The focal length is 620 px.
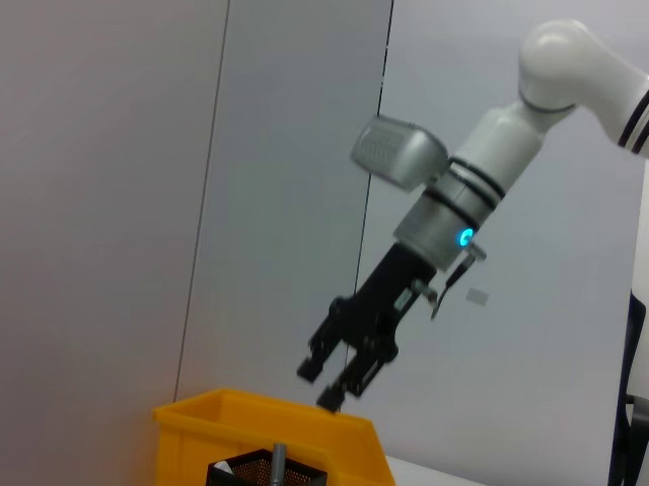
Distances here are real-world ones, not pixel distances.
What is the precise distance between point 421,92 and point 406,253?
1.864 feet

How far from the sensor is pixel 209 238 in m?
0.685

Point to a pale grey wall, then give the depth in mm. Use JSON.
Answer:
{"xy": [123, 203], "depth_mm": 573}

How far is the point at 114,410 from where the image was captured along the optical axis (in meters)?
0.593

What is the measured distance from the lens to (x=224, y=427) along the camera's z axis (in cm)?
57.5

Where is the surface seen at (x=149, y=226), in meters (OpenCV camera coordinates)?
(-0.164, -0.019, 0.605)

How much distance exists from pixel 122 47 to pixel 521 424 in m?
0.725

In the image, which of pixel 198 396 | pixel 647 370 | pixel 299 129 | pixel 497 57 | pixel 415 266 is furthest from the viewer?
pixel 647 370

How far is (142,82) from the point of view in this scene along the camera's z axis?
578mm

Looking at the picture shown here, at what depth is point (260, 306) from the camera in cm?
78.4

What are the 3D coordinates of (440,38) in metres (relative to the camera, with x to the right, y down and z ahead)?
(0.196, -0.330, 0.991)

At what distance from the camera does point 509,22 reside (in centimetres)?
94.7

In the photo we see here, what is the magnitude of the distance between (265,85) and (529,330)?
51.0 cm

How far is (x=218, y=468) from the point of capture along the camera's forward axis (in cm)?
49.6

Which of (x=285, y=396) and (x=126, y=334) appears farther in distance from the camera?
(x=285, y=396)

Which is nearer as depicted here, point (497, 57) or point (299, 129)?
point (299, 129)

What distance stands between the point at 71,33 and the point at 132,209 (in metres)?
0.160

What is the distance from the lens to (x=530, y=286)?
2.961 ft
